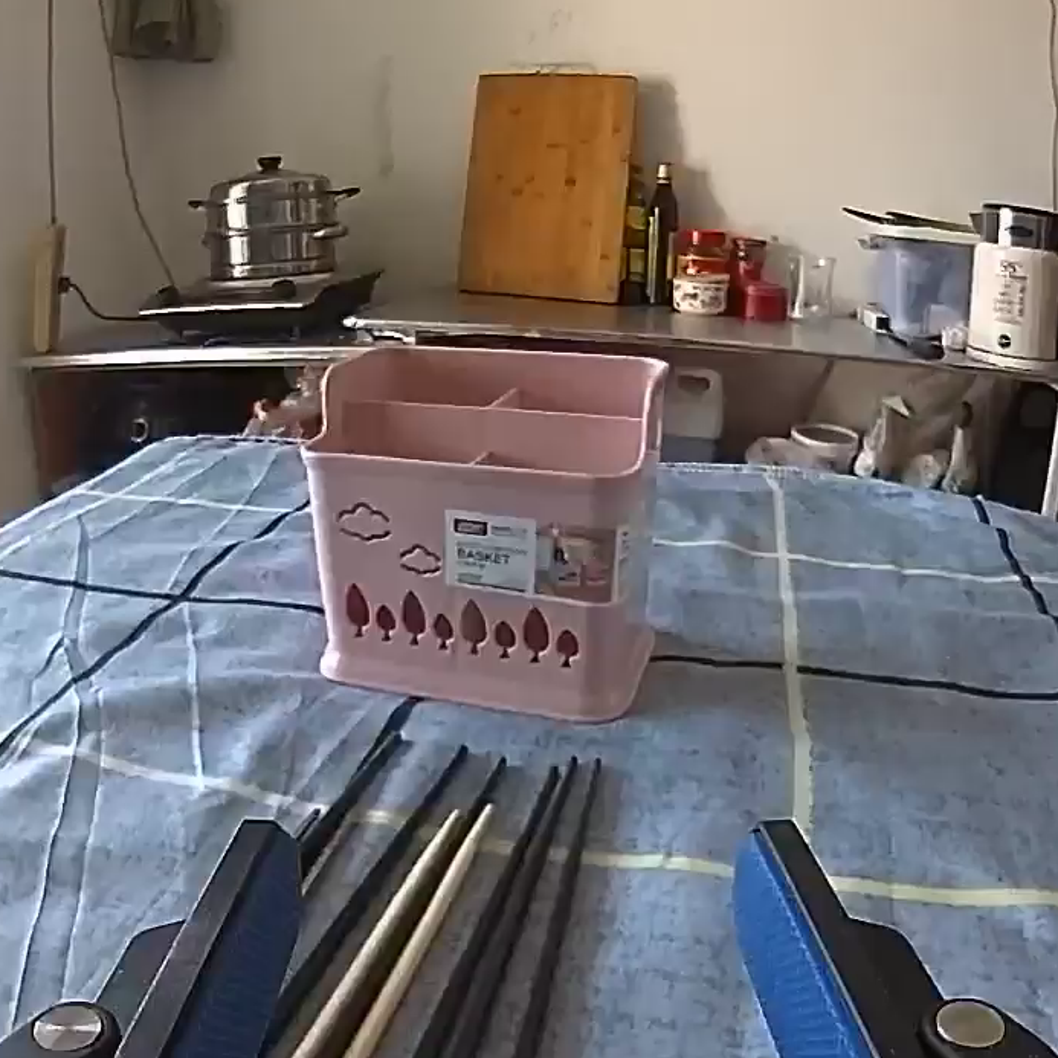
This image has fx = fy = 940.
Looking at the picture, what's the actual width of the pink utensil basket at x=478, y=481? I'd say 14.5 cm.
What is the direct line distance between the blue checked cloth at x=910, y=674 and the pink utensil basket at x=478, y=481? 22.6 cm or so.
